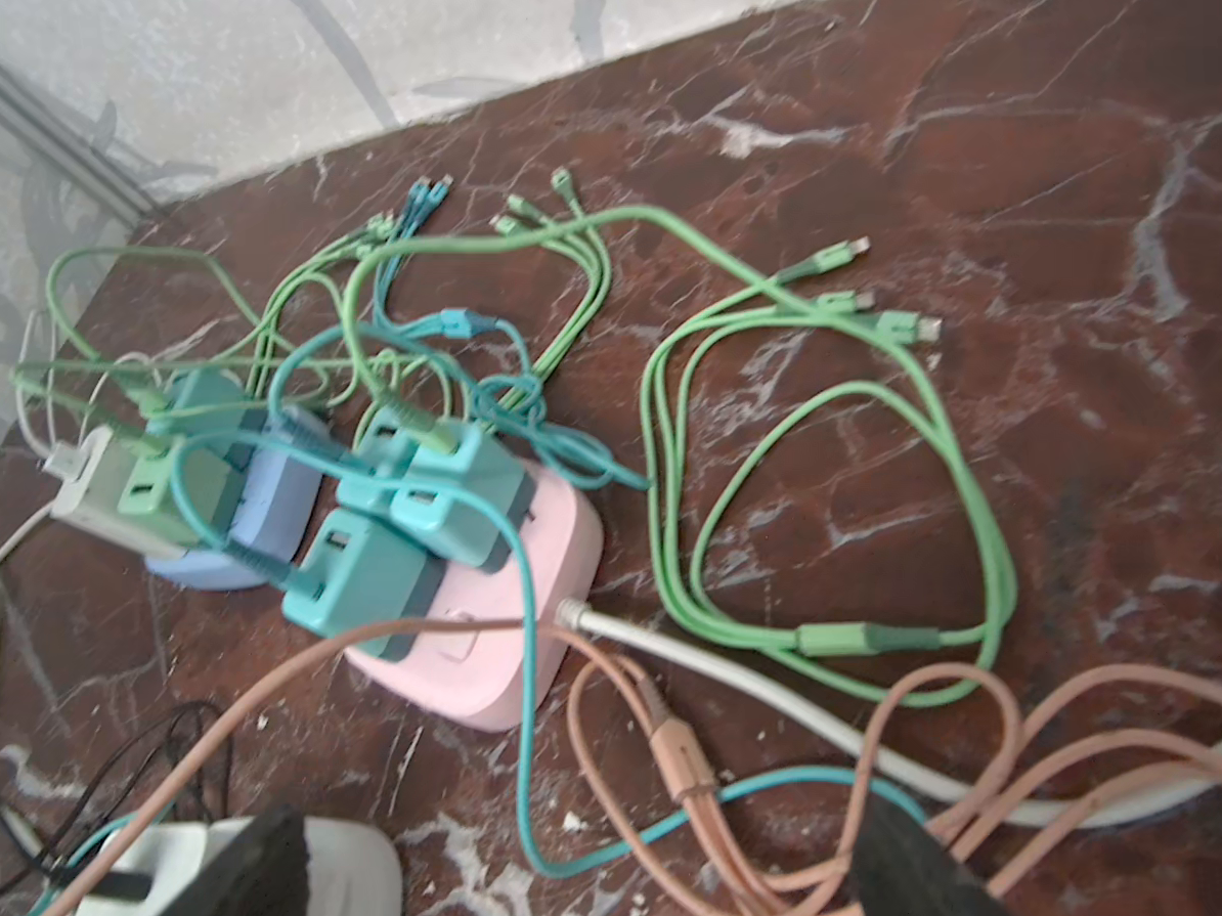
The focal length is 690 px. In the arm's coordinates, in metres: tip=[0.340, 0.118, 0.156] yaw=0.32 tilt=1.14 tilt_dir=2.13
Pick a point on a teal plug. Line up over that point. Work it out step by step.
Teal plug: pixel (375, 576)
Where the gripper would land: (788, 898)
Gap right in the image ≈ -0.118 m
Gap up in the image ≈ 0.094 m
Image right, in the arm's axes = (cos(yaw), sin(yaw)) = (cos(0.32), sin(0.32)) = (0.949, 0.315)
Image up, in the arm's axes = (-sin(yaw), cos(yaw)) = (-0.315, 0.949)
Move = gap right * image right + gap up * image up = -0.118 * (0.949, 0.315) + 0.094 * (-0.315, 0.949) = (-0.142, 0.052) m
Target = tip + move = (0.340, 0.118) + (-0.142, 0.052) = (0.198, 0.170) m
Distance to move = sqrt((-0.142)^2 + 0.052^2) = 0.151 m
Lined up to begin with (within 0.02 m)? 0.151 >= 0.02, so no
